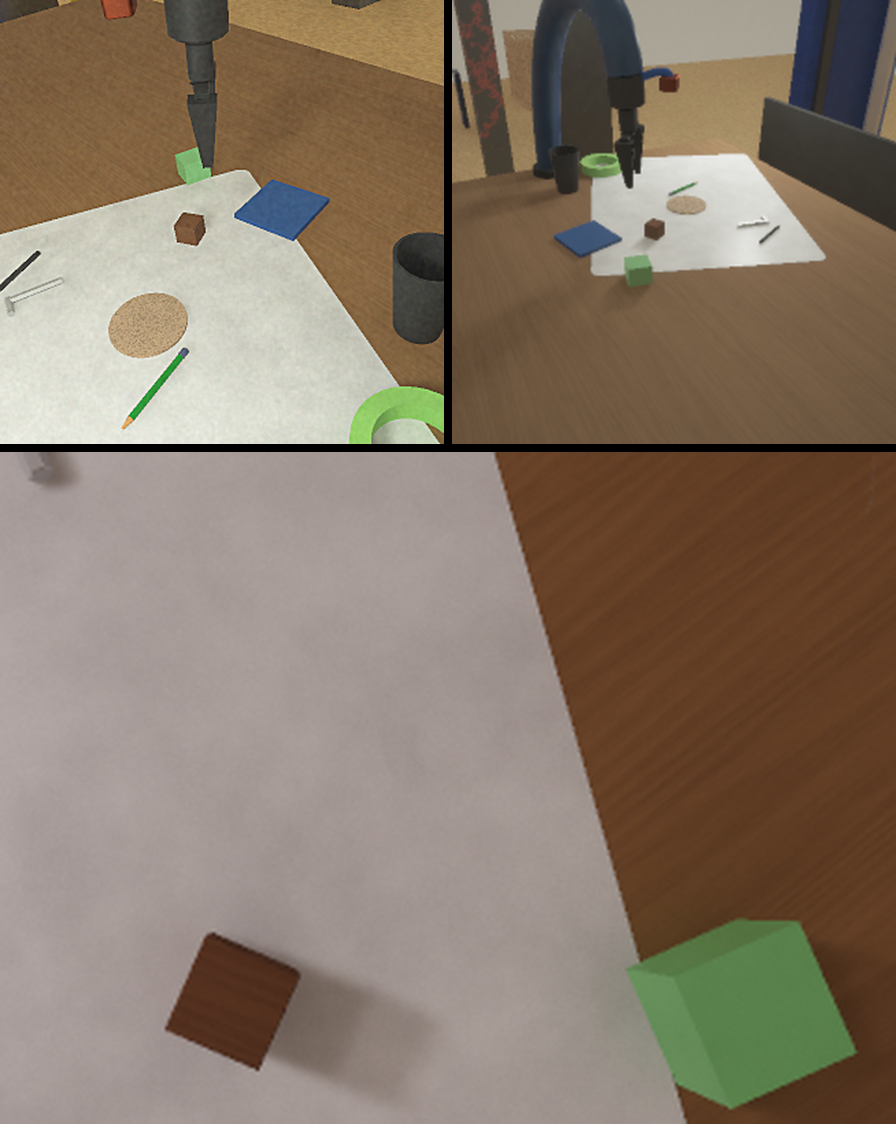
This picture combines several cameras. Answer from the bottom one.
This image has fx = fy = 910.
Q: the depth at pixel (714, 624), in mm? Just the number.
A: 322
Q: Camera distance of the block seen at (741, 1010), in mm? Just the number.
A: 270
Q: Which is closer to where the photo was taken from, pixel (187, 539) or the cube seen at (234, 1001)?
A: cube seen at (234, 1001)
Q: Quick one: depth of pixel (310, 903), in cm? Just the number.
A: 28.5
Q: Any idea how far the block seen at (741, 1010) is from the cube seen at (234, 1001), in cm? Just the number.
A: 14.3
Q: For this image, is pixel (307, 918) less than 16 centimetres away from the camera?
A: no
